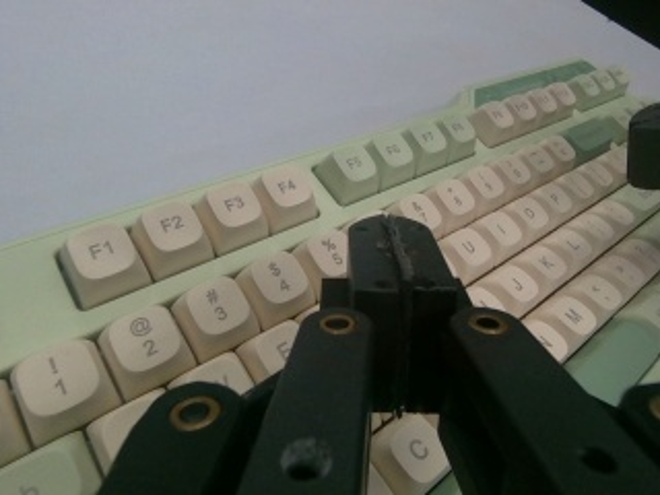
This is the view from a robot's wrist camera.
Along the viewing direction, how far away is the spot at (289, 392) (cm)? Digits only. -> 5.7
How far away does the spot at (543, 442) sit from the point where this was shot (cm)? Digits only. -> 4.8
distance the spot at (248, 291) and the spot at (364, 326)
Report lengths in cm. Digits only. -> 5.9
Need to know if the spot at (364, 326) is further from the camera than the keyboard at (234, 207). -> no
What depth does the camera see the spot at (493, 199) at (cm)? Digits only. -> 16.9
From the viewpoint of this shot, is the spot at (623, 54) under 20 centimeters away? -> no
